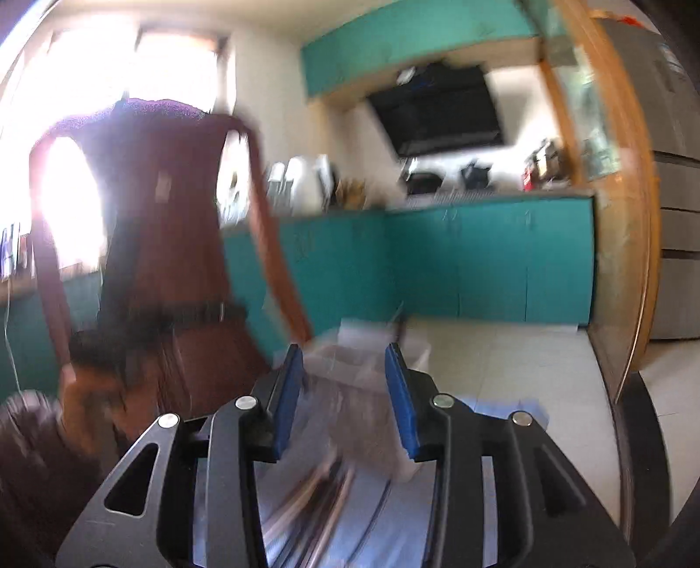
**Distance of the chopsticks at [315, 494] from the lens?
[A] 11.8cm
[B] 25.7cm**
B

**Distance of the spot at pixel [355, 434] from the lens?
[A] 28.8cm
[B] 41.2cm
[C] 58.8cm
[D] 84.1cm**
A

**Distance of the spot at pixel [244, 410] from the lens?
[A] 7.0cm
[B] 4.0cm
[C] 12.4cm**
A

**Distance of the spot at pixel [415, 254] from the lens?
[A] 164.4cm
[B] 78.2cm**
A

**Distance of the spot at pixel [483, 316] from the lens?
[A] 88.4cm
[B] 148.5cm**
B

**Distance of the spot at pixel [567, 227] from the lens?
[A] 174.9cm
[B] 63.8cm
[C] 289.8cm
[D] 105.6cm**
D

